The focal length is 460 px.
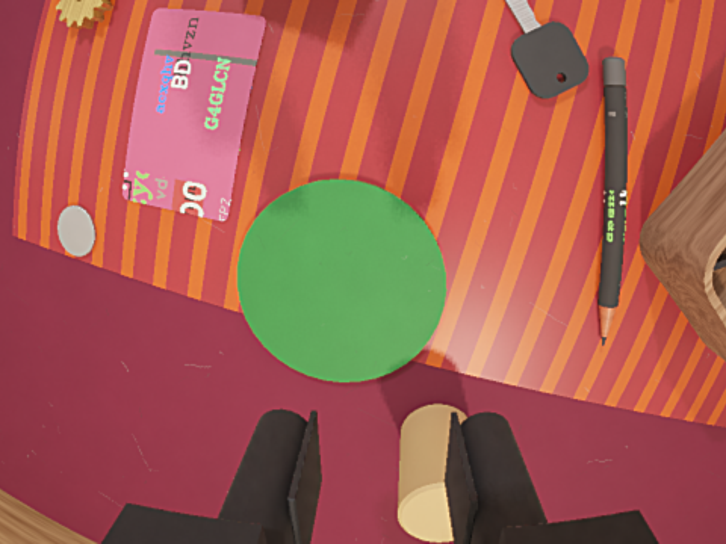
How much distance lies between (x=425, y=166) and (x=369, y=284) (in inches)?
2.03

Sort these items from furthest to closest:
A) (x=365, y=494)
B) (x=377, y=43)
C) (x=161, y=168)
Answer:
1. (x=365, y=494)
2. (x=161, y=168)
3. (x=377, y=43)

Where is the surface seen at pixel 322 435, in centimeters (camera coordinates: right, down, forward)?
(-2.0, 8.0, 21.5)

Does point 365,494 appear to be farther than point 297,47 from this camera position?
Yes

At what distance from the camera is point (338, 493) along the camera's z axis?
0.739 feet

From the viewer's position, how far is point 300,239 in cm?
18.3

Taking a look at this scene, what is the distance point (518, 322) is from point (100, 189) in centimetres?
19.7

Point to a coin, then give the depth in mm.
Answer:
(77, 230), 194 mm

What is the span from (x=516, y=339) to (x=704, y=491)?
0.598 ft

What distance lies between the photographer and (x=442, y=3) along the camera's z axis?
0.15 metres

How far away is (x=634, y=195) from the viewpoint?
0.17 m

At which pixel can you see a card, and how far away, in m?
(191,109), 0.175 m

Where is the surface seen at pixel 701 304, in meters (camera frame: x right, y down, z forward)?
(0.125, 0.012, 0.139)

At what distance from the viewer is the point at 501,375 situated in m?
0.20

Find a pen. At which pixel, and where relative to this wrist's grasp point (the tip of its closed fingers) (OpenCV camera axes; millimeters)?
[613, 189], offset (93, -75, 53)

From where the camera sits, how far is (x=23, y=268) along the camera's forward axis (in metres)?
0.21

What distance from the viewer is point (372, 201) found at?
0.18 metres

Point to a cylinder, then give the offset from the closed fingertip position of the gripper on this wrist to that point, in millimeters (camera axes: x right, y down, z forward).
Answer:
(425, 473), offset (18, 32, 52)

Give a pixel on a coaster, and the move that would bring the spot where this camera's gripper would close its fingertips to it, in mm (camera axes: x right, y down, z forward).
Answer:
(341, 280), offset (-14, -39, 79)

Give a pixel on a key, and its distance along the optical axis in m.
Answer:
[546, 53], 0.153 m

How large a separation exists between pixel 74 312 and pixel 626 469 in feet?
1.01

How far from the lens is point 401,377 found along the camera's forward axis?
201 millimetres
